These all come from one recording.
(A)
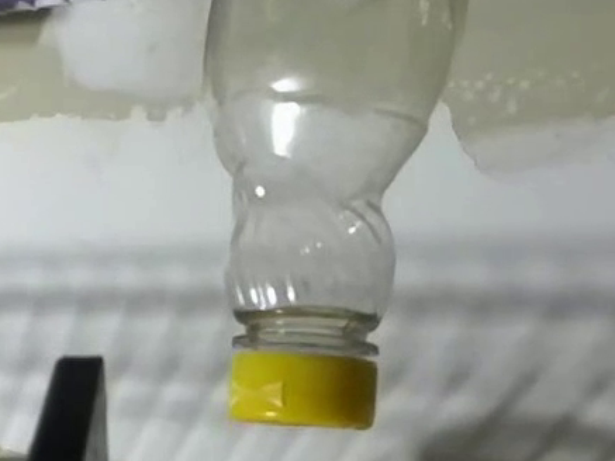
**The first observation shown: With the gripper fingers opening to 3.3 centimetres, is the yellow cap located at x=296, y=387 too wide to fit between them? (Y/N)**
N

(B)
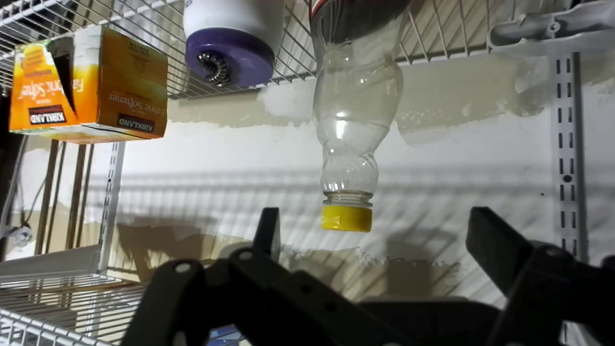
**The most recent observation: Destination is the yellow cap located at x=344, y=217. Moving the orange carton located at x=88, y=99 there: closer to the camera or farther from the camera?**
closer

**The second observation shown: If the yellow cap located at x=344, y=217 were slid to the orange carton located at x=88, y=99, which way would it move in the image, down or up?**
up

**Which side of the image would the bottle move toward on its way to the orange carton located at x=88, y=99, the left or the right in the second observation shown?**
left

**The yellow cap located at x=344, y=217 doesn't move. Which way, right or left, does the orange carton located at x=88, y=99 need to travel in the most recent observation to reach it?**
right

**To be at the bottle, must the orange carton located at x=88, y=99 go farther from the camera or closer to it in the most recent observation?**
closer

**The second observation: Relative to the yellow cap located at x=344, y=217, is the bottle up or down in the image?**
up

